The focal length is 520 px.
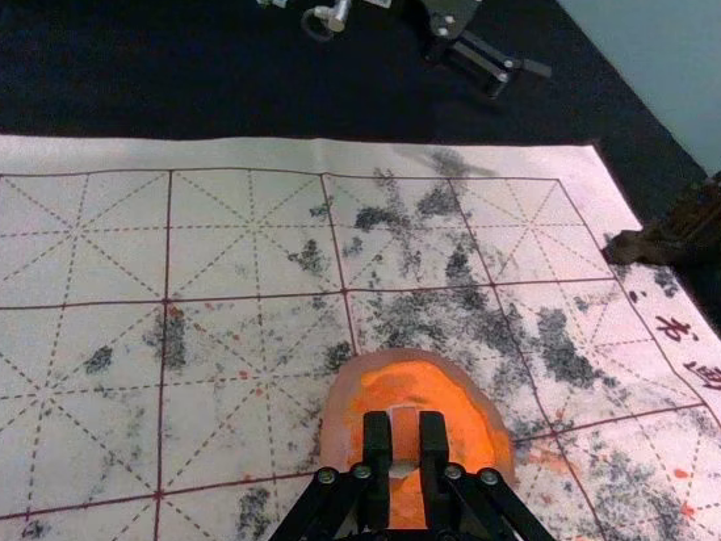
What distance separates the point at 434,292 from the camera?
318 mm

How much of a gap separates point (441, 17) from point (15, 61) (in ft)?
1.01

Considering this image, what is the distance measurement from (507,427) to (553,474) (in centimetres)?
3.1

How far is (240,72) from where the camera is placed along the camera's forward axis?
0.41m

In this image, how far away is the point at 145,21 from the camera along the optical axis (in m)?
0.43

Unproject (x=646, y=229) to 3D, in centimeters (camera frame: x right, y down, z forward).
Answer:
(19.5, -2.8, 34.3)

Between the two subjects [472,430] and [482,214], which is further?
[482,214]

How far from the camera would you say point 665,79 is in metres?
0.49

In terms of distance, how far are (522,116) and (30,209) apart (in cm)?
38.2

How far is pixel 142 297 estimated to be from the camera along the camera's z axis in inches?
11.01

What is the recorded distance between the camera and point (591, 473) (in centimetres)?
25.8

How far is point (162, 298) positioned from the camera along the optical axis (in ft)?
0.92

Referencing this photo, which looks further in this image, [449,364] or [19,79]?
[19,79]

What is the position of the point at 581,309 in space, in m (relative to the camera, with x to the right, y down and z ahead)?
(0.143, 0.025, 0.330)

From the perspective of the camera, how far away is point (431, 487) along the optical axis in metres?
0.14

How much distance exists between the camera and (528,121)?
453 millimetres

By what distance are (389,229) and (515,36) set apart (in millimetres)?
346

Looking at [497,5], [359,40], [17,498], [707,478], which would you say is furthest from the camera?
[497,5]

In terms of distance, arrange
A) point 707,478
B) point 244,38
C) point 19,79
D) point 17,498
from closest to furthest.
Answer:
point 17,498, point 707,478, point 19,79, point 244,38

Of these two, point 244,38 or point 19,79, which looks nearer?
point 19,79

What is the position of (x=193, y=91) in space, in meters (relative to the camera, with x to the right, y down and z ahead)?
(-0.125, -0.135, 0.390)

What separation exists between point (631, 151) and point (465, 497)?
1.391 ft

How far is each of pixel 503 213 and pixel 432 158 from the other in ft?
0.23
